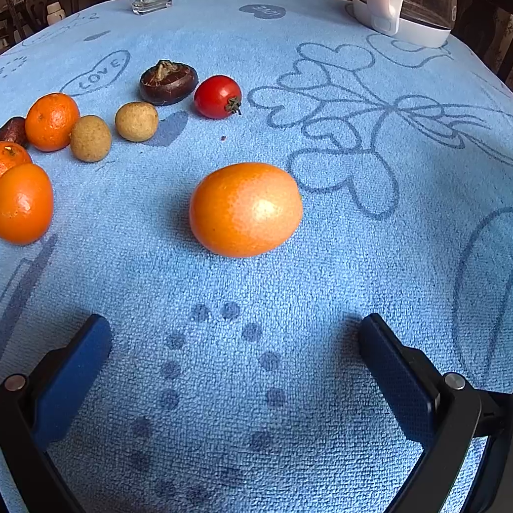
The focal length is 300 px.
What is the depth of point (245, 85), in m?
0.204
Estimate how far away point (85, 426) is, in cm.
8.4
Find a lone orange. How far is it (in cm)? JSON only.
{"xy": [246, 209], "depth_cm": 10.5}
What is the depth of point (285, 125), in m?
0.174
